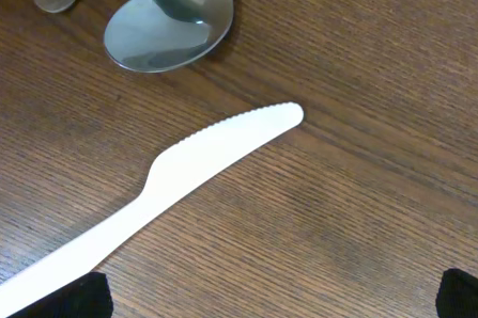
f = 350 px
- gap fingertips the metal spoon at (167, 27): 11.9 cm
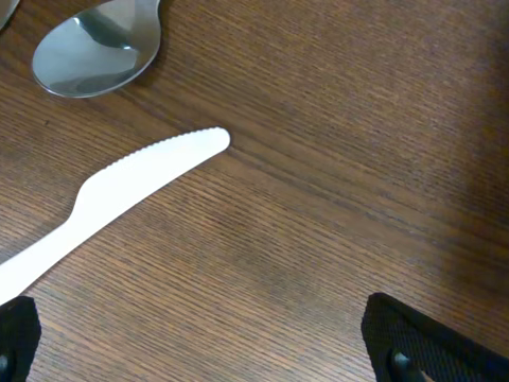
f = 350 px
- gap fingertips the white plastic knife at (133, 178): 8.3 cm
